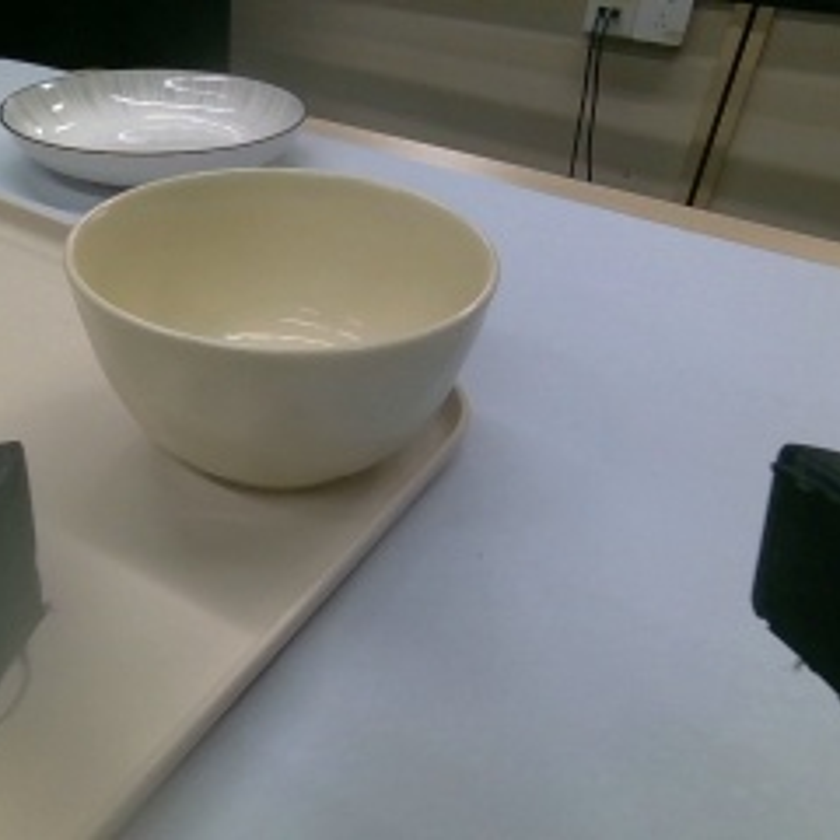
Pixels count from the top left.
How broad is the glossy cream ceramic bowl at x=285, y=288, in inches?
4.0 in.

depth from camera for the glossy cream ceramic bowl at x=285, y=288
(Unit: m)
0.279 m.

